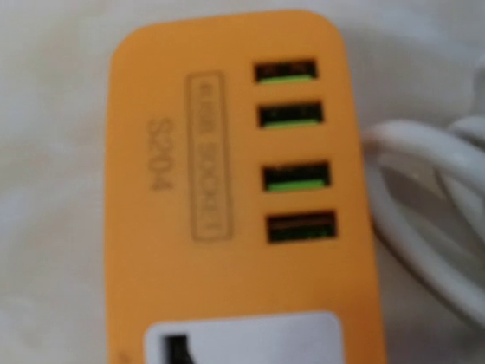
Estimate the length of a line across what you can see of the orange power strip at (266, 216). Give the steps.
Actual span ≈ 4.7 cm
Opposite edges: (106, 225), (367, 212)
Apparent span = √((367 - 106)² + (225 - 212)²) = 261 px
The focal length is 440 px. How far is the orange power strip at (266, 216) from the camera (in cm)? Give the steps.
Distance = focal length · actual span / apparent span = 440 · 4.7 / 261 = 7.9 cm
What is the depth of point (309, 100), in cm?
8.2
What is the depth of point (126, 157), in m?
0.08
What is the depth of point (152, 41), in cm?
8.6
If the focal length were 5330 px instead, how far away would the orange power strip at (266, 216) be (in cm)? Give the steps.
Distance = focal length · actual span / apparent span = 5330 · 4.7 / 261 = 96.0 cm
